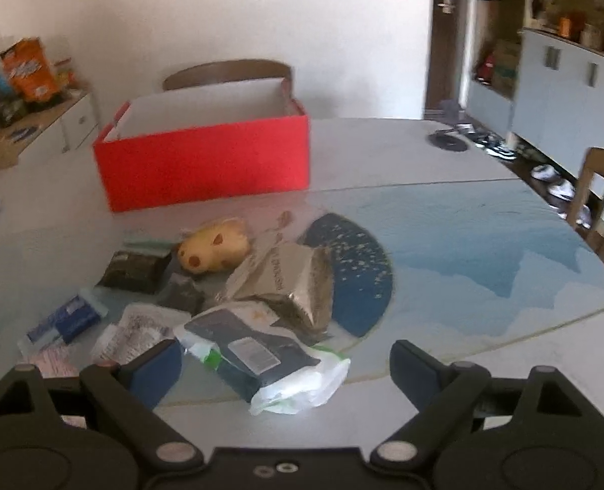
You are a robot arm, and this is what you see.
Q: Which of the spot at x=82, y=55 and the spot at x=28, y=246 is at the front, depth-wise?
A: spot at x=28, y=246
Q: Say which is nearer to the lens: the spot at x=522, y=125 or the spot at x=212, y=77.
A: spot at x=212, y=77
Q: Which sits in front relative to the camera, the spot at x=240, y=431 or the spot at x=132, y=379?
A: spot at x=132, y=379
